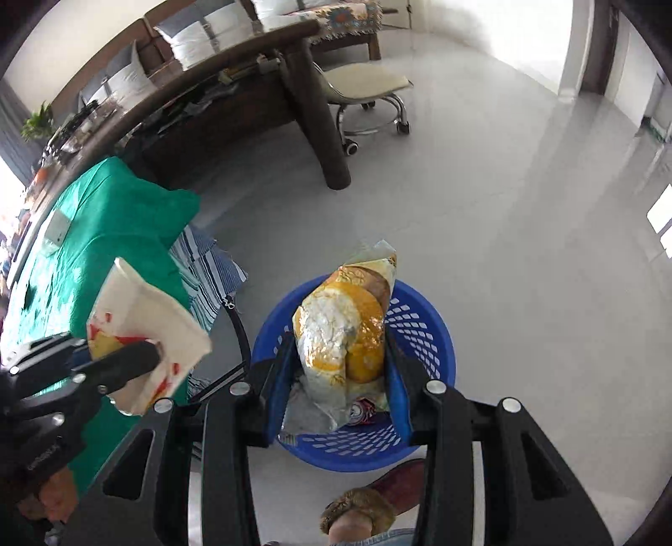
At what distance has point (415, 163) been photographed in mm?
731

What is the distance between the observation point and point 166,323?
0.11 m

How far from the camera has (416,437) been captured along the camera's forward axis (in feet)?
0.20

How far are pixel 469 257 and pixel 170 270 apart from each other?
2.035 feet

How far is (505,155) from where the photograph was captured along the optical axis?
69.9cm

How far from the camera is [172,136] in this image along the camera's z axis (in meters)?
0.63

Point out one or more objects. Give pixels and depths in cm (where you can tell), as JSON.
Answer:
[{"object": "wheeled stool", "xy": [370, 97], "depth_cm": 59.1}, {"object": "white box", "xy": [57, 227]}, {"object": "carton", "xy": [143, 332], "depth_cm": 10.8}, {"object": "dark wooden desk", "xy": [261, 84], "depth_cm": 62.9}]

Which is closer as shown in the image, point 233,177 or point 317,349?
point 317,349

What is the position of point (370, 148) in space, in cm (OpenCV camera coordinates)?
(12.1, -43.6, 78.7)

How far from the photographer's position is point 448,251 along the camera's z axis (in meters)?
0.60

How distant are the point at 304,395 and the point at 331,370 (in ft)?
0.06

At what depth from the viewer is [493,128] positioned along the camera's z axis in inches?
30.07

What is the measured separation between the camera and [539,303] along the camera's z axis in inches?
19.63

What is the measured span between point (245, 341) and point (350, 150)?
0.65 metres

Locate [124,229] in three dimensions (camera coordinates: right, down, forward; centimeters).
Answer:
(-23.8, -5.5, 21.6)

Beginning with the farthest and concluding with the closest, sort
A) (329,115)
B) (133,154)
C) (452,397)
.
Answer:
(133,154), (329,115), (452,397)

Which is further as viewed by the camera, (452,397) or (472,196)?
(472,196)

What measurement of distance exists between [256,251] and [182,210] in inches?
13.13
